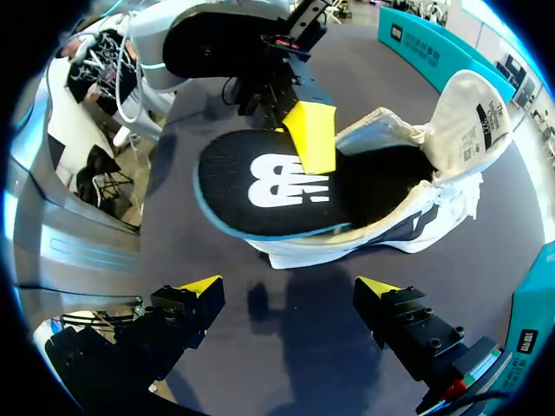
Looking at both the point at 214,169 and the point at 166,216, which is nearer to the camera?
the point at 214,169

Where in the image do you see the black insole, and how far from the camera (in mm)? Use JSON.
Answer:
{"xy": [270, 185], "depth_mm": 84}

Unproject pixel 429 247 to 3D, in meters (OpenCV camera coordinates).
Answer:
(0.167, 0.041, 0.169)

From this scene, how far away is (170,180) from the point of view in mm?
259

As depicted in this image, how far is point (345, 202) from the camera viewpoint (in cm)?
10.4

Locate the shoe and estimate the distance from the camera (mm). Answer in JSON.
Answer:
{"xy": [408, 229], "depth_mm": 125}

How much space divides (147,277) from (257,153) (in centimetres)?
28.3

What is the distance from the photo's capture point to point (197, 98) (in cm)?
32.8

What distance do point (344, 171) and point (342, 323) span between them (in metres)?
0.156

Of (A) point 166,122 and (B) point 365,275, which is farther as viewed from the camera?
(A) point 166,122

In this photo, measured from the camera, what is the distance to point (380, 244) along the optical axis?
7.17 inches

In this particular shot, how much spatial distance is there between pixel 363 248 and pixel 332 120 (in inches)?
5.56

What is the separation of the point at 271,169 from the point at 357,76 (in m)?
0.343

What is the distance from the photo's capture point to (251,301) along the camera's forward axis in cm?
18.6

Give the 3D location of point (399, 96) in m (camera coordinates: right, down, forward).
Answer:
(0.203, -0.216, 0.241)

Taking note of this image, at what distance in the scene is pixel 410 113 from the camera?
22.7cm

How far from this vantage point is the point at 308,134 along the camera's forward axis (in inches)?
3.44

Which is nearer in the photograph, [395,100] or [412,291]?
[412,291]

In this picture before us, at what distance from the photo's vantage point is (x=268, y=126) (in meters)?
0.116
